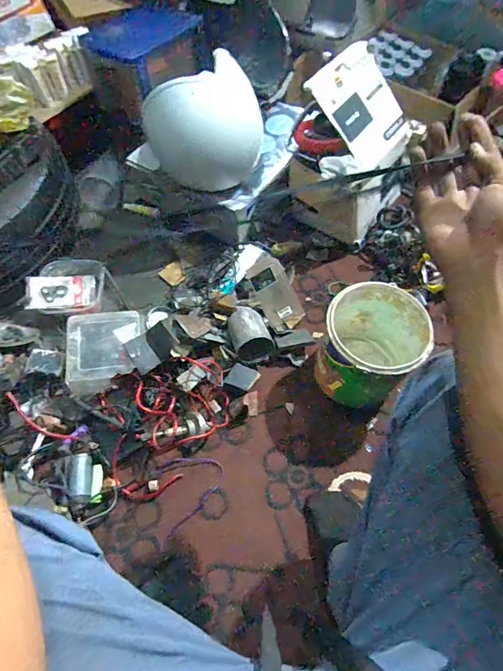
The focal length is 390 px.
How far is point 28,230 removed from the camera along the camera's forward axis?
851mm

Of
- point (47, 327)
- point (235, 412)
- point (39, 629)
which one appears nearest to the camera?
point (39, 629)

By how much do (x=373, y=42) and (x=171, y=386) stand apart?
1.208 m

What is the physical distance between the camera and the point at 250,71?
99.3 cm

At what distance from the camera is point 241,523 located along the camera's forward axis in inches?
27.64

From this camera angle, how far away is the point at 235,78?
0.795 m

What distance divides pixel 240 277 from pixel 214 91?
384 millimetres

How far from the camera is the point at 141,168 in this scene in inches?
36.26

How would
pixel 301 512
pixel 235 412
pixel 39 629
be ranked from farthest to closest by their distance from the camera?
pixel 235 412 > pixel 301 512 > pixel 39 629

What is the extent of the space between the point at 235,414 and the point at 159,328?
22.7 centimetres

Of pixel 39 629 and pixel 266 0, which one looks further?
pixel 266 0

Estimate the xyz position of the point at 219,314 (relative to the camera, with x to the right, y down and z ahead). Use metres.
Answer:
(-0.070, -0.046, 0.839)

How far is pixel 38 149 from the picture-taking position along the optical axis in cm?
84.7

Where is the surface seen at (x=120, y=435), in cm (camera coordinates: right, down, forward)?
(-24.8, 19.1, 74.2)

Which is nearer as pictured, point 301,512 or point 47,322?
point 301,512

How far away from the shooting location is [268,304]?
2.897ft

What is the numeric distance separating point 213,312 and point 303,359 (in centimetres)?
21.7

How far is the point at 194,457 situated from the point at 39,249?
569 mm

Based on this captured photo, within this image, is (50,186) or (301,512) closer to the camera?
(301,512)

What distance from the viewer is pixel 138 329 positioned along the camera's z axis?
2.660 ft

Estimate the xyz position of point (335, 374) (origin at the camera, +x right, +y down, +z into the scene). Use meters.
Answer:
(0.168, 0.078, 0.779)

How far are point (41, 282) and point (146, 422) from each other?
402 mm

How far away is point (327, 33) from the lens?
1.038 metres
